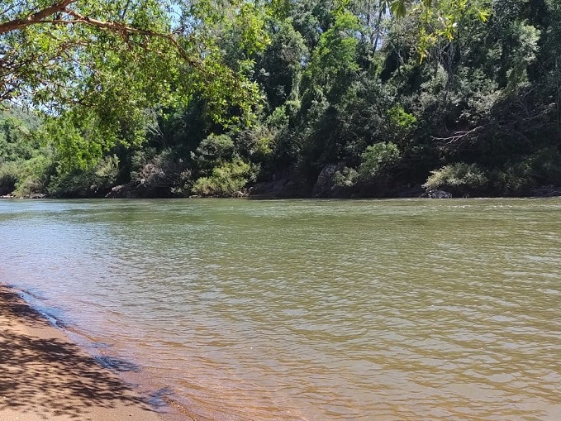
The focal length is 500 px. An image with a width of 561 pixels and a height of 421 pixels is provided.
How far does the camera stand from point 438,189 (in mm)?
39146

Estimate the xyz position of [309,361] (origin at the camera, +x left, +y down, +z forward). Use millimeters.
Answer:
(-339, 1761, 5897)

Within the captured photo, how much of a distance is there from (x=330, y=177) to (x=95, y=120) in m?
38.1

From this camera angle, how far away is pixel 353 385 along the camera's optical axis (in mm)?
5185

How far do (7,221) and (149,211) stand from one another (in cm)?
921

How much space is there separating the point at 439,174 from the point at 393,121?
7.43 m

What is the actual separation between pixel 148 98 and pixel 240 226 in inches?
486

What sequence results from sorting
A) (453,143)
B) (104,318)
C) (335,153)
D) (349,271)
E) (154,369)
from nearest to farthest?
(154,369)
(104,318)
(349,271)
(453,143)
(335,153)

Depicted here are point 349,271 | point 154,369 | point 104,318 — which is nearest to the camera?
point 154,369

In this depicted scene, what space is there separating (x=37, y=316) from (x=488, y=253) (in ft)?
33.6

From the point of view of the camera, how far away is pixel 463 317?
288 inches

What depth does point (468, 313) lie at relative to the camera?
750 cm

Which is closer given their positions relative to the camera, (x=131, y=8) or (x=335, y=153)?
(x=131, y=8)

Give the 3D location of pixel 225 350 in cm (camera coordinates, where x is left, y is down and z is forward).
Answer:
(71, 178, 643)

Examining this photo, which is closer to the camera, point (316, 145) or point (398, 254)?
point (398, 254)

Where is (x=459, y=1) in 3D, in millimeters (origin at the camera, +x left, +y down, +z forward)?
(-1825, -2128, 5119)

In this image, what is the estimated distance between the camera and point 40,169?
7975 centimetres

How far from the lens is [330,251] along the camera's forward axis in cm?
1421

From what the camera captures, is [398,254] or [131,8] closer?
[131,8]

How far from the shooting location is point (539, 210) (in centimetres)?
2385

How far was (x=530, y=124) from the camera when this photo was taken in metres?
37.7

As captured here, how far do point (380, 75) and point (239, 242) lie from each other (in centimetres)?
3804

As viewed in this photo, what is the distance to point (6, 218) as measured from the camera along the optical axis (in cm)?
3250
